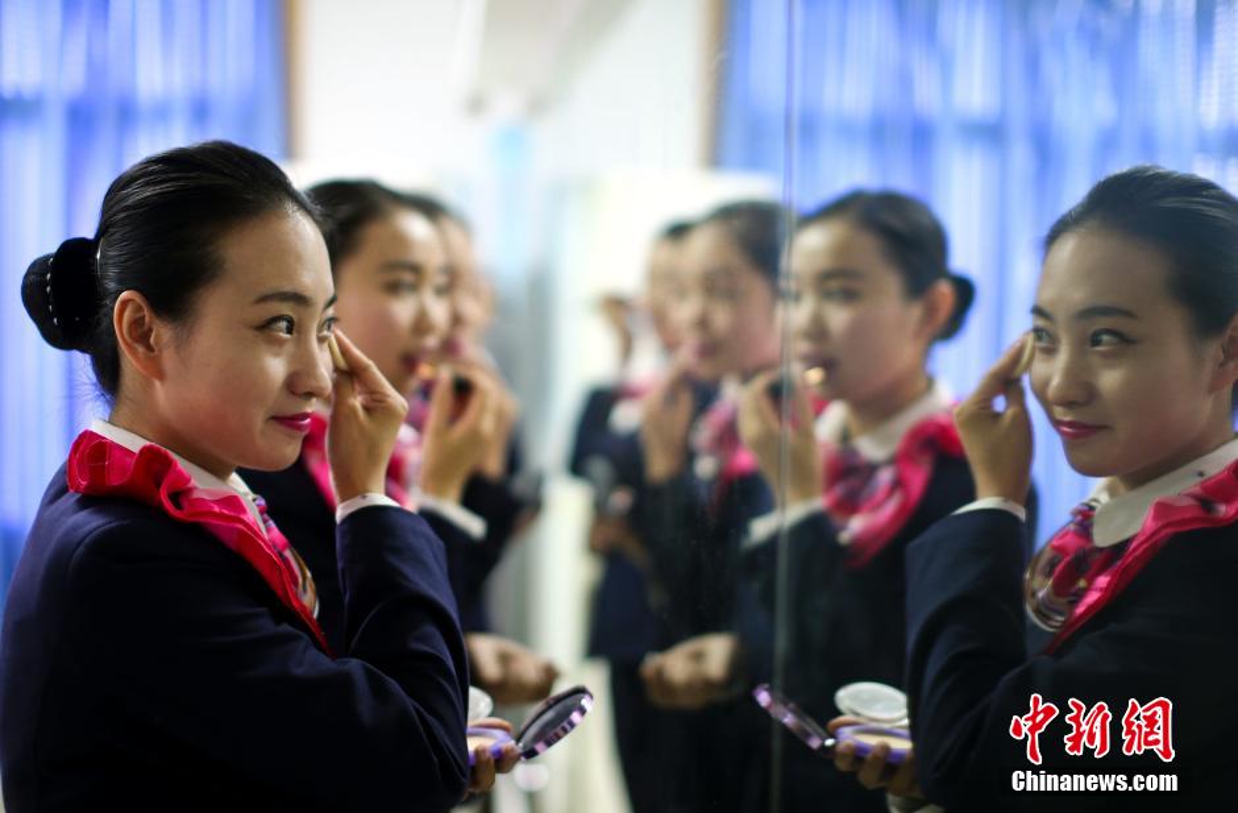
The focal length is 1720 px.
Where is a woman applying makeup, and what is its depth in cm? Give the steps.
Position in the image: (439, 438)
Opposite edges: (364, 181), (486, 691)
Size in pixels = √((486 − 364)² + (691 − 181)²) = 524 px
True size ≈ 47.0 cm
Distance from the camera = focal length × true size ÷ size in pixels = 1720 × 47.0 ÷ 524 = 154.3 cm
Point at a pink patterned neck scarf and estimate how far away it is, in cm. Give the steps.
Position in the image: (199, 510)
Opposite edges: (78, 436), (328, 647)
Size in pixels = √((328 − 78)² + (647 − 436)²) = 327 px
True size ≈ 23.5 cm
Distance from the camera = focal length × true size ÷ size in pixels = 1720 × 23.5 ÷ 327 = 123.6 cm
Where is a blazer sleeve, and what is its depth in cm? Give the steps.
Position in the image: (274, 670)
Opposite edges: (73, 594), (464, 717)
Size in pixels = √((464 − 73)² + (717 − 594)²) = 410 px
True size ≈ 28.9 cm
Distance from the camera = focal length × true size ÷ size in pixels = 1720 × 28.9 ÷ 410 = 121.2 cm
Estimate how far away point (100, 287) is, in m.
1.243
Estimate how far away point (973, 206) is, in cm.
147.2
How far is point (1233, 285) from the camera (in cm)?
127.1
